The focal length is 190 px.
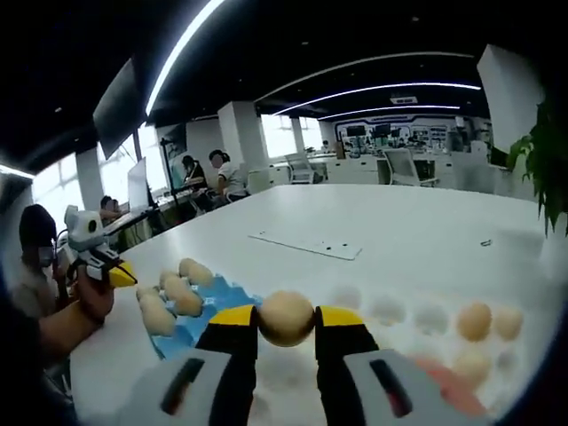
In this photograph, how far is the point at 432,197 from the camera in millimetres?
507

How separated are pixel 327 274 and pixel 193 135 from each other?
5009mm

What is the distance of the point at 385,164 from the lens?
2.21m

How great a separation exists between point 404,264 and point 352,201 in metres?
0.39

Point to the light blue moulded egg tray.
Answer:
(207, 307)

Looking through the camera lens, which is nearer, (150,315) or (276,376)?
(276,376)

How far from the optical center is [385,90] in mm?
3816

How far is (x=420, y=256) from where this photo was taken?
0.26 m

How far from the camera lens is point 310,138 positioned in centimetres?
567.8

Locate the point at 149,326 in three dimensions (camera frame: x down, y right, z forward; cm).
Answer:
(13.1, -17.0, 15.7)

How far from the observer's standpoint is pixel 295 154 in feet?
9.50

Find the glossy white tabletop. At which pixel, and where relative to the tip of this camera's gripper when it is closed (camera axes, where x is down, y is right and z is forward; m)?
[390, 240], offset (-0.015, 0.201, 0.211)

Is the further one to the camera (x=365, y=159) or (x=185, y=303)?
(x=365, y=159)

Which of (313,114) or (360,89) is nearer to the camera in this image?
(360,89)

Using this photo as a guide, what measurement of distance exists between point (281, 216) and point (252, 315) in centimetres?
50.9

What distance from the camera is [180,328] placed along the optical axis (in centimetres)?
16.5

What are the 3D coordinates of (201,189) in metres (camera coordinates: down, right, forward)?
(-0.407, -1.112, 2.257)

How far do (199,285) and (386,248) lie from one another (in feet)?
1.07

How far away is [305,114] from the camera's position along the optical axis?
5516 mm
